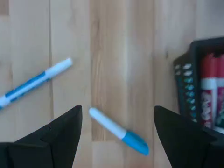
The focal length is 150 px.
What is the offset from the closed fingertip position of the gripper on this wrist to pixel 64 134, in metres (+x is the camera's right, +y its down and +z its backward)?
(-0.027, 0.005, 0.040)

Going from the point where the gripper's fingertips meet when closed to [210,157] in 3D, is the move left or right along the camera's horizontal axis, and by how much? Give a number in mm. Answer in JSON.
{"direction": "right", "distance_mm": 33}

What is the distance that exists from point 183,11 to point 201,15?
0.97 inches

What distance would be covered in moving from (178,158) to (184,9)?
0.179 metres

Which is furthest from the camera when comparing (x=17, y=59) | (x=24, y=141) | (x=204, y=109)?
(x=204, y=109)

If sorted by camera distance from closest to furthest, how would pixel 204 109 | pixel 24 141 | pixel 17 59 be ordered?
pixel 24 141, pixel 17 59, pixel 204 109

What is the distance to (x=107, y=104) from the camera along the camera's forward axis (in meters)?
0.181

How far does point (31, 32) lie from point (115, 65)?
0.102m

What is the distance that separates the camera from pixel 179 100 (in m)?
0.184

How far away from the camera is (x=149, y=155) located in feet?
0.637

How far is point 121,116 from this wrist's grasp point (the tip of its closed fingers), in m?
0.078

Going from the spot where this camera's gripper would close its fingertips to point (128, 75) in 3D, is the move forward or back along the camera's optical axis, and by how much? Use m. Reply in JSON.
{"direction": "forward", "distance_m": 0.073}

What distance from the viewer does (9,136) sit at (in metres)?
0.164

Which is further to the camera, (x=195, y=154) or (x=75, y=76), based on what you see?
(x=75, y=76)

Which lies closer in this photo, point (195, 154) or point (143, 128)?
point (195, 154)

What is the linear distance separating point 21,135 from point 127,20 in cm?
18.2

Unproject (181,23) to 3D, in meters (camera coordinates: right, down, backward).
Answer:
(0.085, -0.074, -0.190)

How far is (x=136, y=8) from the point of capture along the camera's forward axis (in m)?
0.180

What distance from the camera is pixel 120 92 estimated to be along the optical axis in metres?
0.183

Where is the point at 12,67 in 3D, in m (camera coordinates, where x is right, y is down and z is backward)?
(-0.110, -0.018, -0.160)

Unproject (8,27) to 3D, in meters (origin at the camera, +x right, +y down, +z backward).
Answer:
(-0.113, -0.061, -0.157)

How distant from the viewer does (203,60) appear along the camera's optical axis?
18.0 cm

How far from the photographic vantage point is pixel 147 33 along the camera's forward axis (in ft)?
0.603

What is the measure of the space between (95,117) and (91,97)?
0.023 metres

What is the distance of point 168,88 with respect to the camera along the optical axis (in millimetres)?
193

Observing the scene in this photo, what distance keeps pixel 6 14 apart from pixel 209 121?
0.851 feet

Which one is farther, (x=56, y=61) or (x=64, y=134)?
(x=56, y=61)
